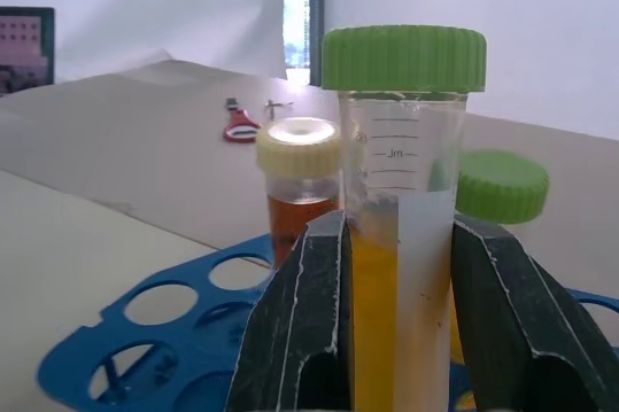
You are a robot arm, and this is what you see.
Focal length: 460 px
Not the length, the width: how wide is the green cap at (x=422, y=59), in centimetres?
1.1 cm
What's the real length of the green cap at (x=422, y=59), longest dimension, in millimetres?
31 mm
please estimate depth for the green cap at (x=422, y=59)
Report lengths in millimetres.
78 mm
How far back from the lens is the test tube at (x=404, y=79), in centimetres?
7.9 cm
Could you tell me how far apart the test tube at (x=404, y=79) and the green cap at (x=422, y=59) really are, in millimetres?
5 mm
